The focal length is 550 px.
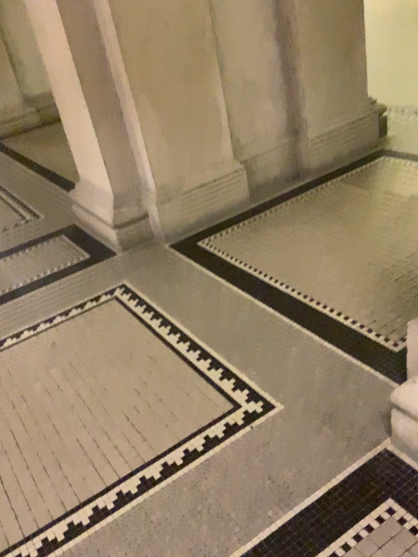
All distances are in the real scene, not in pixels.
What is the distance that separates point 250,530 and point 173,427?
0.49 metres

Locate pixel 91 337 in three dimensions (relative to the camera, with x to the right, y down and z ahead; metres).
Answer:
(-0.52, 0.26, 2.42)

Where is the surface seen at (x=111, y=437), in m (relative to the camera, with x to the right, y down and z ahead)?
(-0.33, 0.54, 1.84)

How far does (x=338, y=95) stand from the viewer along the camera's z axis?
11.4 ft

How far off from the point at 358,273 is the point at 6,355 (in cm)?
162

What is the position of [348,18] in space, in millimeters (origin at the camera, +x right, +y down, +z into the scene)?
(828, -1543, 3286)

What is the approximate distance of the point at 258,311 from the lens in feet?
7.70

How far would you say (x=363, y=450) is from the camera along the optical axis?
5.26 ft

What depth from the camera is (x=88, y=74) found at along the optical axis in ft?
9.09

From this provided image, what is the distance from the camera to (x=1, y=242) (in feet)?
12.1

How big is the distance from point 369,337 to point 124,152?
5.46 feet

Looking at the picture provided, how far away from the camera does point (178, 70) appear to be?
283cm

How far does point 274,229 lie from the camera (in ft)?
9.96

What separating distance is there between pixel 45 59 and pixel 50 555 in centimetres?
254

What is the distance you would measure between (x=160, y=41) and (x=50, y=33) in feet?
1.99

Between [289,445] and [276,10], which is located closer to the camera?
[289,445]

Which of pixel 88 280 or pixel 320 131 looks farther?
pixel 320 131

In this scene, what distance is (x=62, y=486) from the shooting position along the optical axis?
1.69m

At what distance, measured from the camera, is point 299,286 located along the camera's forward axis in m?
2.47

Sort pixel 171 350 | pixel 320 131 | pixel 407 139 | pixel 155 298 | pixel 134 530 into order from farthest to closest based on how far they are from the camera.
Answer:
pixel 407 139, pixel 320 131, pixel 155 298, pixel 171 350, pixel 134 530

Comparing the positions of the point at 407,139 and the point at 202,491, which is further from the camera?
the point at 407,139

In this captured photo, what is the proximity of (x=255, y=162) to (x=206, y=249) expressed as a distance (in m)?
0.76

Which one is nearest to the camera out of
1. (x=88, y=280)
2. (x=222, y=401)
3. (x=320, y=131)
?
(x=222, y=401)
